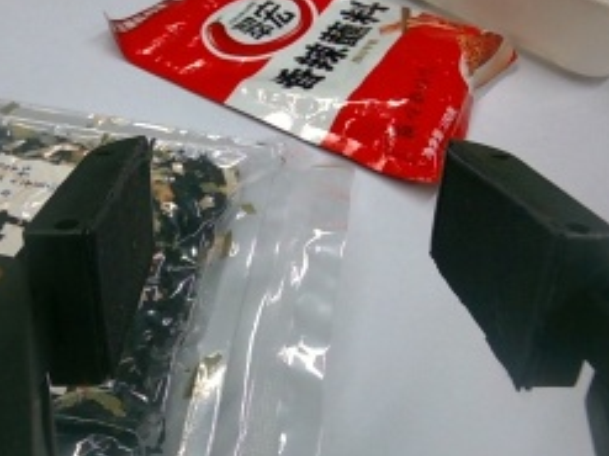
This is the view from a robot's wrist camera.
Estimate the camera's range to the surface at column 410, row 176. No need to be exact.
Its depth is about 0.26 metres.
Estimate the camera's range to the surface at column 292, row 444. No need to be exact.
Its depth is about 0.18 metres.
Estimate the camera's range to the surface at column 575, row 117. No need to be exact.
Its depth is about 0.31 metres.
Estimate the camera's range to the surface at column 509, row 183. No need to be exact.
Its depth is about 0.09 metres.
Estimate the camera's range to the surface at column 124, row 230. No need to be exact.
Its depth is about 0.09 metres.
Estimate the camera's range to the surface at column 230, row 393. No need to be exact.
Its depth is about 0.18 metres.
